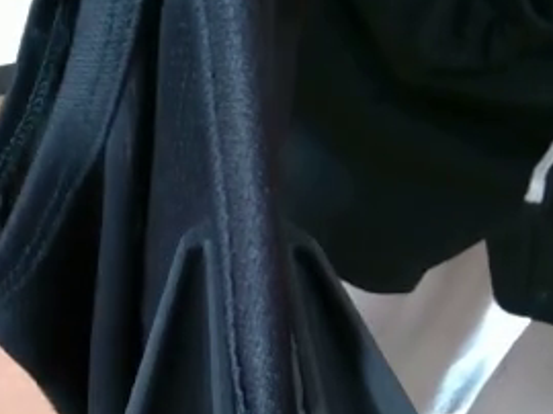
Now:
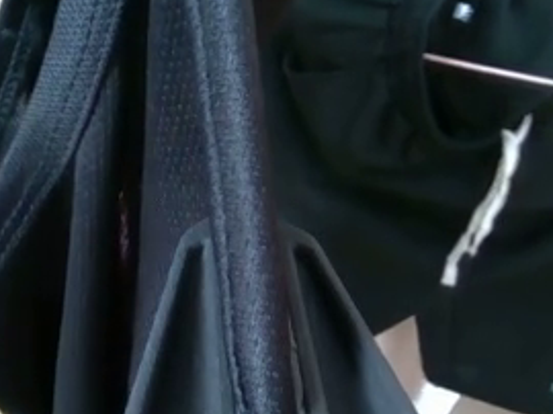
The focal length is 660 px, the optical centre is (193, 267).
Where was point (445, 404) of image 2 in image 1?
[513, 331]
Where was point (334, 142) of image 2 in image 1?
[397, 40]
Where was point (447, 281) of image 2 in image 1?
[531, 198]
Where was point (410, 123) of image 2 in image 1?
[494, 8]
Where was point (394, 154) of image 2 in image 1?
[471, 49]
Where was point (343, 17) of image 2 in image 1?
out of view
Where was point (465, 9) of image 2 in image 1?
out of view
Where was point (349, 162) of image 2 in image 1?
[415, 64]
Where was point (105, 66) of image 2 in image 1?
moved
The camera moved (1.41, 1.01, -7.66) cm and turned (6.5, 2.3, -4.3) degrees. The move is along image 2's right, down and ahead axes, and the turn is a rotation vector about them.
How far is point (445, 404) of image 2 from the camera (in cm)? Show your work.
Match in image 1: (513, 331)
Lens distortion: small
Without the rotation = (513, 331) rotated by (-6.5, -2.3, 4.3) degrees = (478, 429)
Disparity in x = 478 - 445 = 33 px
Pixels from centre = 478 - 193 = 285 px
Depth = (focal length · move right - pixels from centre · move ahead) / disparity = (660 · 1.41 - 285 · (-7.66)) / 33 = (930.6 - (-2183.1)) / 33 = 3113.7 / 33 = 94.4 cm
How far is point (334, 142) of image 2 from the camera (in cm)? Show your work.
Match in image 1: (397, 40)
Lens distortion: small
Without the rotation = (397, 40) rotated by (-6.5, -2.3, 4.3) degrees = (376, 137)
Disparity in x = 376 - 334 = 42 px
Pixels from centre = 376 - 193 = 183 px
Depth = (focal length · move right - pixels from centre · move ahead) / disparity = (660 · 1.41 - 183 · (-7.66)) / 42 = (930.6 - (-1401.78)) / 42 = 2332.38 / 42 = 55.5 cm
